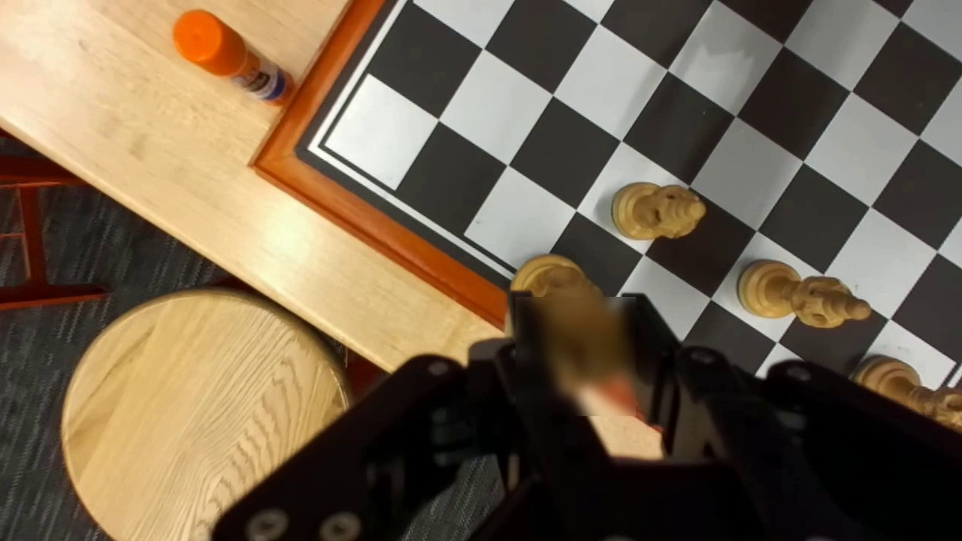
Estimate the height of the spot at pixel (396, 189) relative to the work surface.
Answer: Approx. 2 centimetres.
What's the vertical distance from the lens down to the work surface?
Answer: Approx. 28 centimetres.
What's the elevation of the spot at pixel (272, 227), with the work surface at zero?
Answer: Approx. 0 centimetres.
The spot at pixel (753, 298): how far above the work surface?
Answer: Approx. 2 centimetres.
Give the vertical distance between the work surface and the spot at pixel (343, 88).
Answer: Approx. 2 centimetres.
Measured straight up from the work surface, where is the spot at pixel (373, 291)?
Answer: Approx. 0 centimetres.
